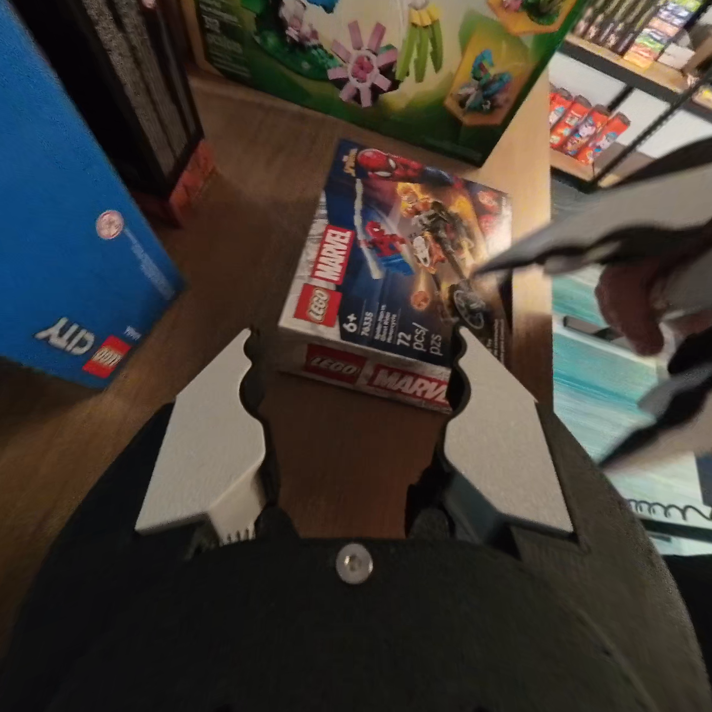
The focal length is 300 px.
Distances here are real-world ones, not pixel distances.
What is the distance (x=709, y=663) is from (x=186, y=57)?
0.646 meters

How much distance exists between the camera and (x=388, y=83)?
0.235 meters

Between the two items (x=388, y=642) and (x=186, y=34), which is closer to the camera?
(x=388, y=642)

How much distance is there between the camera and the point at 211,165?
214mm

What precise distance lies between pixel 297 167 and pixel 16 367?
218mm

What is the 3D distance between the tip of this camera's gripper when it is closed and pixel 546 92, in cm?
41.9

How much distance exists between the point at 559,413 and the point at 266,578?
193.8cm

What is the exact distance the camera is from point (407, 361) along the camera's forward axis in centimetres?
14.7

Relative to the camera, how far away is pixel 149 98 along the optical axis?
0.466ft

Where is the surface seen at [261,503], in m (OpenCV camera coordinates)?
(-0.023, 0.036, 0.072)

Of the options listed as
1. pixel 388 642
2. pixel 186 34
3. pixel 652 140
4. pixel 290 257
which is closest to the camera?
pixel 388 642

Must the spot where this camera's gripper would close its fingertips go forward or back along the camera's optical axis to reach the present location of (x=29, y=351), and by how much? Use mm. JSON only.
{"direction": "back", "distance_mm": 44}

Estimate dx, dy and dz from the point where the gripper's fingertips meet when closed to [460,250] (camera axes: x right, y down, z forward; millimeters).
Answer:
(61, -46, 22)

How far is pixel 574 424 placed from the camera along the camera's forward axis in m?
1.610

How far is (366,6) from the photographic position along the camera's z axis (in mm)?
198

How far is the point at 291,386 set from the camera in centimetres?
17.8

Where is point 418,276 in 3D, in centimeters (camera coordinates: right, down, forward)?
(3.4, -4.4, 16.4)

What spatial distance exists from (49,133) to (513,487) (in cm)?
15.4

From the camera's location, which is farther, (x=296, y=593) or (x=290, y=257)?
(x=290, y=257)

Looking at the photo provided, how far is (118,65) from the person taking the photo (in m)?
0.121

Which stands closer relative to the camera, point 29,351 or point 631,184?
point 29,351

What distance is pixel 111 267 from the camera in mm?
125

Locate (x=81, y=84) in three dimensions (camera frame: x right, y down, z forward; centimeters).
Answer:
(-11.2, -11.0, 12.2)

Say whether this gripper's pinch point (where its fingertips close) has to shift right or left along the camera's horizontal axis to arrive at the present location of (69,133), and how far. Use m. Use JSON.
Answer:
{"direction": "left", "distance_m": 0.087}

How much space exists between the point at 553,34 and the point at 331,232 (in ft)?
0.656

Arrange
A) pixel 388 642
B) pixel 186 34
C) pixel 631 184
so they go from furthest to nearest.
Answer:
pixel 186 34 > pixel 631 184 > pixel 388 642
